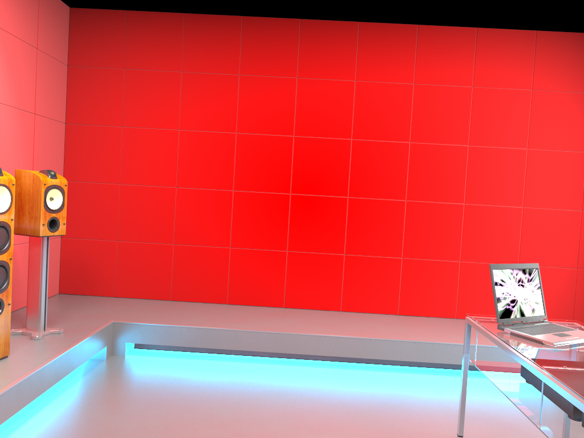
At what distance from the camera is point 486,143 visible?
170 inches

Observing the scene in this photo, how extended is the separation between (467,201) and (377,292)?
1.10 meters

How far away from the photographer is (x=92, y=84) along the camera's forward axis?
4396 millimetres

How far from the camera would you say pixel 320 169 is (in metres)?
4.37

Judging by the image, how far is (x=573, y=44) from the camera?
4.27m

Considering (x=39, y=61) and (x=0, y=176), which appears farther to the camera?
(x=39, y=61)

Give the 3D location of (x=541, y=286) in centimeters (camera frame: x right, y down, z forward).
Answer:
(118, 32, 240)

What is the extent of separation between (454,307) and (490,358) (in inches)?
32.4

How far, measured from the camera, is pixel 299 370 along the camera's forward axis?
3578mm

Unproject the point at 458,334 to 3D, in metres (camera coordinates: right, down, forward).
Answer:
(1.27, 0.88, 3.86)

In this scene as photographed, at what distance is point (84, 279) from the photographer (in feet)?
14.7

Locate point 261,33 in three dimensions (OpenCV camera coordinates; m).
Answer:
(-0.26, -1.59, 4.34)

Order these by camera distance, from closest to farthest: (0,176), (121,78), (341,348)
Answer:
(0,176), (341,348), (121,78)

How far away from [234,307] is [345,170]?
152cm

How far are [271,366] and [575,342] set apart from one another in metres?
2.12

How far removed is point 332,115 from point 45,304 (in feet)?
8.69

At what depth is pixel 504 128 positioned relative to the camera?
14.2ft

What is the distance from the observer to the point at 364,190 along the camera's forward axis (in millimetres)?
4370

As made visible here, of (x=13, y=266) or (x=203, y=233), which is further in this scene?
(x=203, y=233)

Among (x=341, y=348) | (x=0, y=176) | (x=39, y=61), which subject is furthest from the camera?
(x=39, y=61)

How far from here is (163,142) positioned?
173 inches

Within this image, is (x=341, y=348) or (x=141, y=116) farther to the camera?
(x=141, y=116)

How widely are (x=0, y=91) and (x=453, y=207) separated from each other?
11.8 feet
